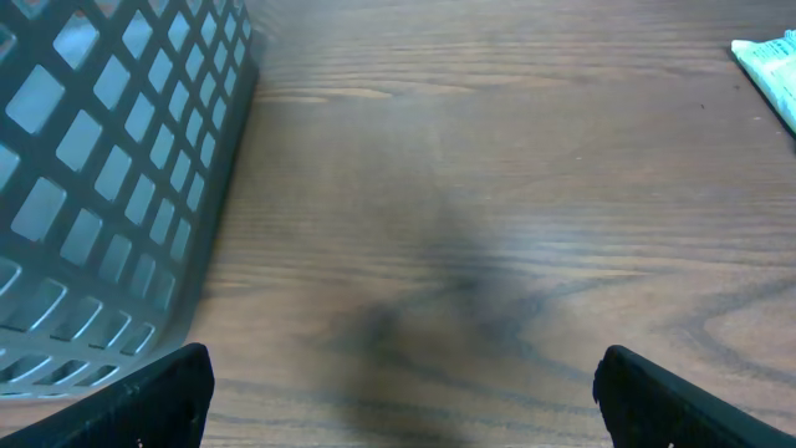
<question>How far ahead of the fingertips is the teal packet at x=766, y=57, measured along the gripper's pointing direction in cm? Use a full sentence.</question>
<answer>In the gripper's forward direction, the gap from the tips to the teal packet at x=766, y=57 measures 28.5 cm.</answer>
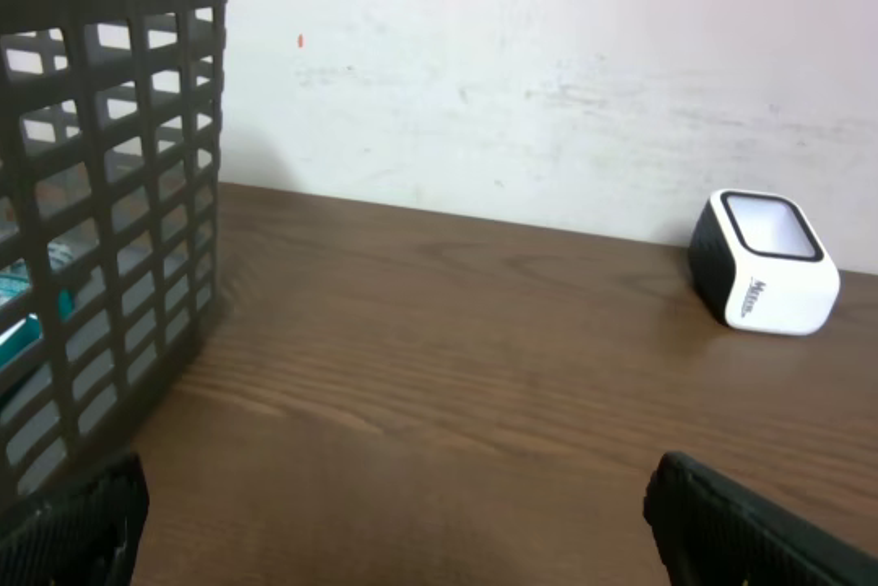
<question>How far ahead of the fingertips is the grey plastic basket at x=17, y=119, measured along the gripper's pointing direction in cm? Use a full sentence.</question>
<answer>In the gripper's forward direction, the gap from the tips to the grey plastic basket at x=17, y=119 measures 9.1 cm.</answer>
